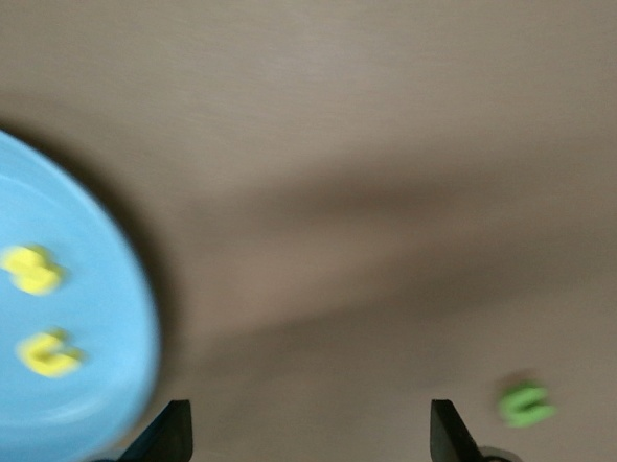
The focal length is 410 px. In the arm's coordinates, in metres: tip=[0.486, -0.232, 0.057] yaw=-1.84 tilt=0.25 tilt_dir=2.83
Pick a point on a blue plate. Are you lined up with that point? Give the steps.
Blue plate: at (59, 418)
Spot straight below the gripper: (320, 329)
Offset right in the image ≈ -0.150 m
Offset up in the image ≈ -0.048 m
Image right, in the arm's axes = (cos(yaw), sin(yaw)) = (cos(-1.84), sin(-1.84)) = (-0.266, -0.964)
Image up, in the arm's axes = (-sin(yaw), cos(yaw)) = (0.964, -0.266)
Move = offset right × image right + offset up × image up = -0.150 × (-0.266, -0.964) + (-0.048) × (0.964, -0.266) = (-0.006, 0.157) m
New position = tip + move = (0.486, -0.232) + (-0.006, 0.157) = (0.480, -0.075) m
Distance to move = √((-0.006)² + 0.157²) = 0.157 m
Lined up (within 0.02 m)? 0.157 ≥ 0.02, so no
